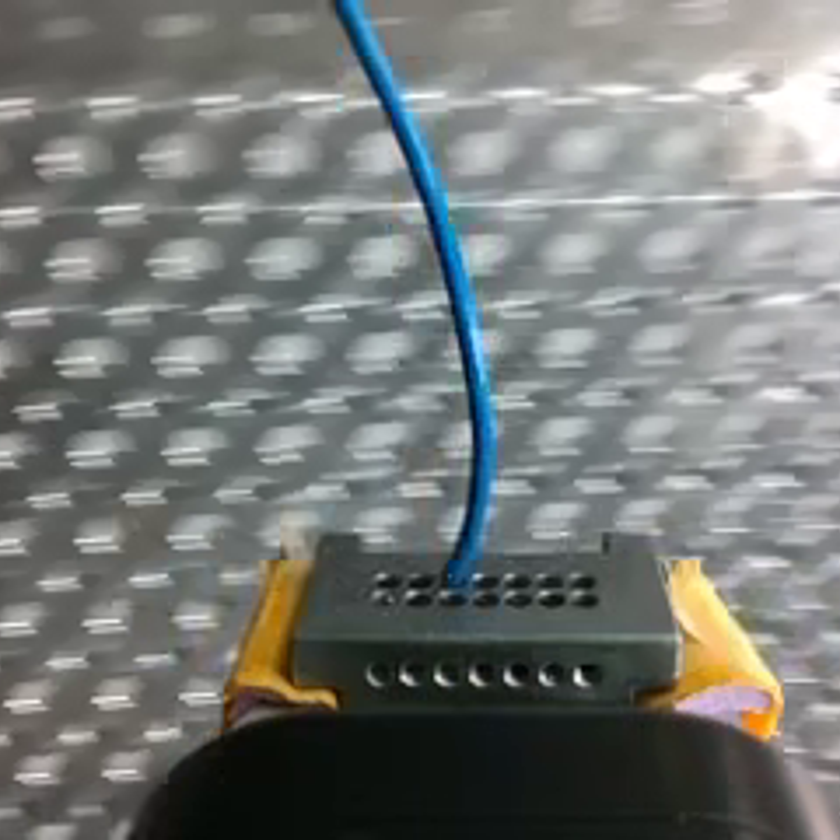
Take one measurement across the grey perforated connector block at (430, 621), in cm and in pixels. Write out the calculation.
Real size ~ 3.9 cm
Edge pixels: (299, 621), (673, 621)
Apparent size = 673 - 299 = 374 px
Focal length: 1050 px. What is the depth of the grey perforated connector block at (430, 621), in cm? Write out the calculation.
Distance from the camera = focal length * real size / apparent size = 1050 * 3.9 / 374 = 10.9 cm
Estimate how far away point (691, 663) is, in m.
0.113
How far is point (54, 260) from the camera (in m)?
0.213
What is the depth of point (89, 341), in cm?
21.9
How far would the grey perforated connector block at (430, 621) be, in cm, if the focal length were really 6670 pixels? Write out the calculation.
Distance from the camera = focal length * real size / apparent size = 6670 * 3.9 / 374 = 69.6 cm
